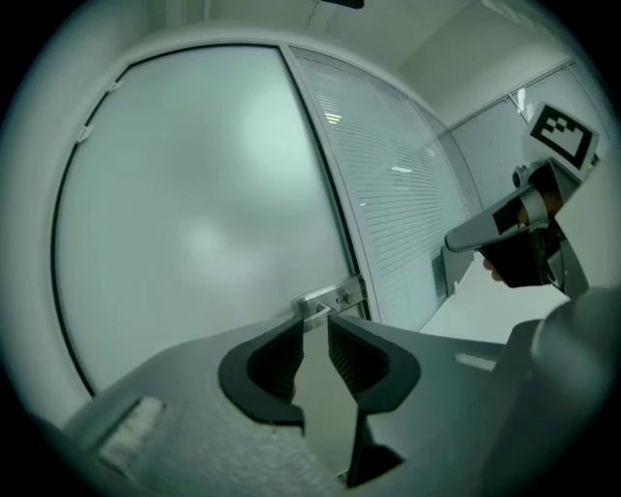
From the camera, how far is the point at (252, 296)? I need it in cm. 27.0 cm
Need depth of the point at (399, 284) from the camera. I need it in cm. 42.1 cm
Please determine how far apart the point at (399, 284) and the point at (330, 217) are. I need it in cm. 30.9 cm
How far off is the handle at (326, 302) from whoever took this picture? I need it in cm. 31.1 cm
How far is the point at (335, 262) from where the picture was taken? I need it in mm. 355 mm
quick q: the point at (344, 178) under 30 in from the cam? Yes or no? yes
